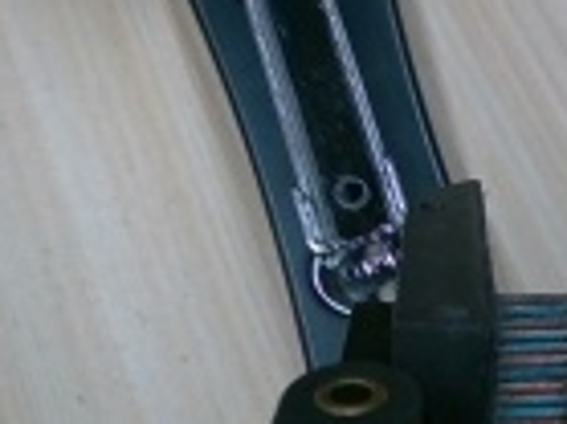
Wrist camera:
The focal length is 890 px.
point x=475, y=128 depth	20 centimeters
lens-to-point x=307, y=120 distance	19 centimeters
estimated 3D distance, point x=210, y=120 to point x=307, y=120	4 centimeters
point x=487, y=83 depth estimate	20 centimeters
point x=99, y=193–point x=108, y=340 distance	3 centimeters
estimated depth of point x=108, y=340	21 centimeters
point x=99, y=193 camera depth	22 centimeters
point x=250, y=26 depth	20 centimeters
